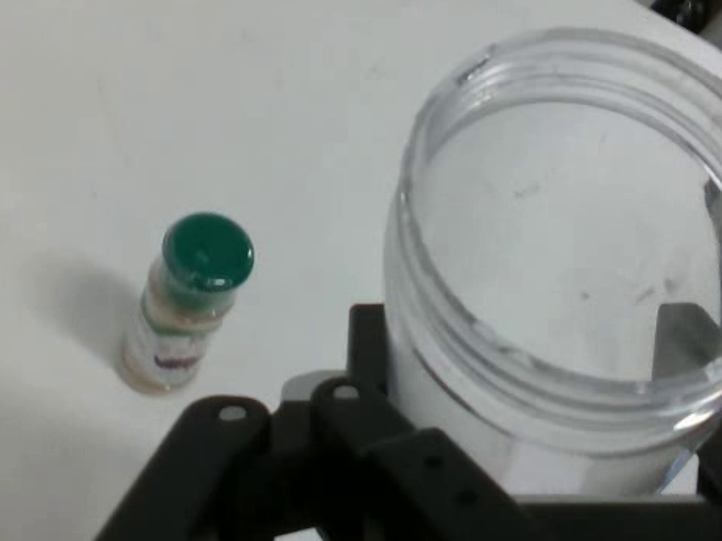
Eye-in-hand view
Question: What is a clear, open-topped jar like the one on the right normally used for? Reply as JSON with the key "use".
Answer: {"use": "storing or holding things"}

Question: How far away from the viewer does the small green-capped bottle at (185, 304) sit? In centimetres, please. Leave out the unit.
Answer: 38.3

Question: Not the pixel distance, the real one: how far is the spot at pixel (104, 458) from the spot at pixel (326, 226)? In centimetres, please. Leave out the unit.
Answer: 17.8

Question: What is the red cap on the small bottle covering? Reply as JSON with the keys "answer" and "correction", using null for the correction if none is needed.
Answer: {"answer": "the top of the small bottle", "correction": "the cap is green, not red"}

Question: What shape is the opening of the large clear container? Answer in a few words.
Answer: Round, like a circle

